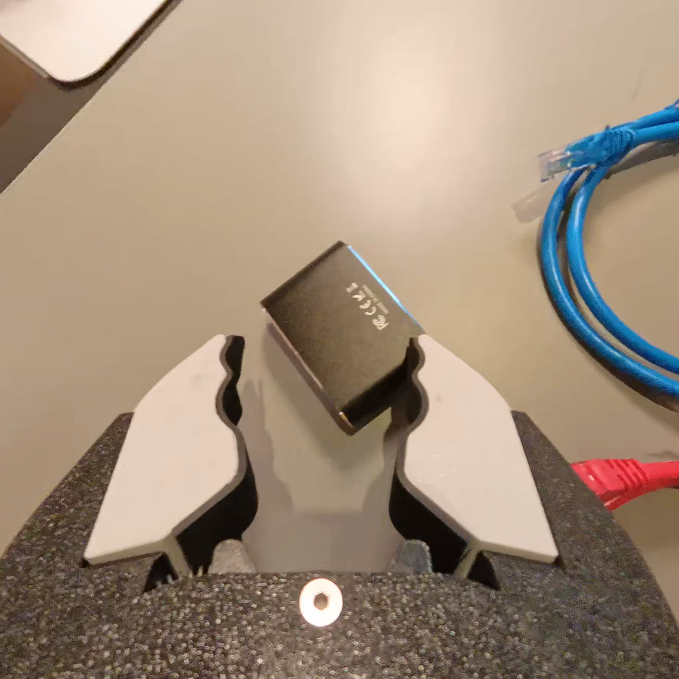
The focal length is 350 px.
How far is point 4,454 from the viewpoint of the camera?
0.185m

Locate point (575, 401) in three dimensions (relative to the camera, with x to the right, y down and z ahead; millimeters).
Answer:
(103, 28, 157)

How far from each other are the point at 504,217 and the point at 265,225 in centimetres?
12.7

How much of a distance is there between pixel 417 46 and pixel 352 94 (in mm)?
46

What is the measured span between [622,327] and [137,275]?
246 millimetres

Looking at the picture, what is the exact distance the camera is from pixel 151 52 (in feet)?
0.824

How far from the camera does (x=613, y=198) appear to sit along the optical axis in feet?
0.588

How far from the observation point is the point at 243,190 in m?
0.211

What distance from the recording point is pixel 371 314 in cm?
15.7

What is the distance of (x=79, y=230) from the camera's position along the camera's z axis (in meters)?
0.220

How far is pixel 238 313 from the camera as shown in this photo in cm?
19.0

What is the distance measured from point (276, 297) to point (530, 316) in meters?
0.119

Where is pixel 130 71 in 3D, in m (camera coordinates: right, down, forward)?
(-0.146, -0.184, 0.250)

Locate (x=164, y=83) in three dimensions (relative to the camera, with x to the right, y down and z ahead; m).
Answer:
(-0.118, -0.171, 0.242)

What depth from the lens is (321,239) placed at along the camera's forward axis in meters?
0.196

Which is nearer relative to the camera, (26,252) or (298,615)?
(298,615)

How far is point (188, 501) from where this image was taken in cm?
6.4

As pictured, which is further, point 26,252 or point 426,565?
point 26,252

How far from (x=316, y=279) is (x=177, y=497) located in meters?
0.118

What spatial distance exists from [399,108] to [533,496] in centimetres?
21.5
